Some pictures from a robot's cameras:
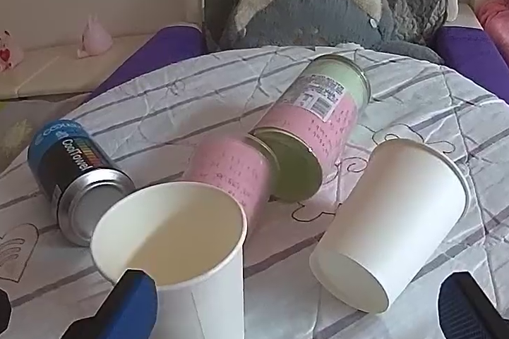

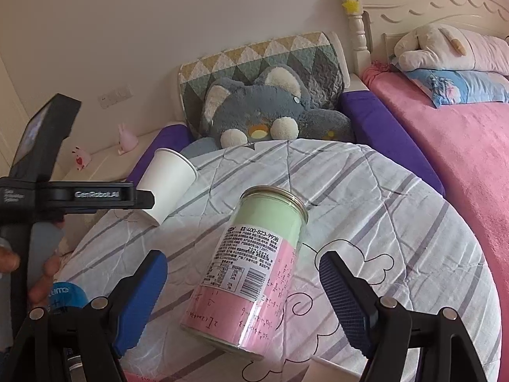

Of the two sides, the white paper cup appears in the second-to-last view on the right.
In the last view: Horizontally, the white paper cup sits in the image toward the left.
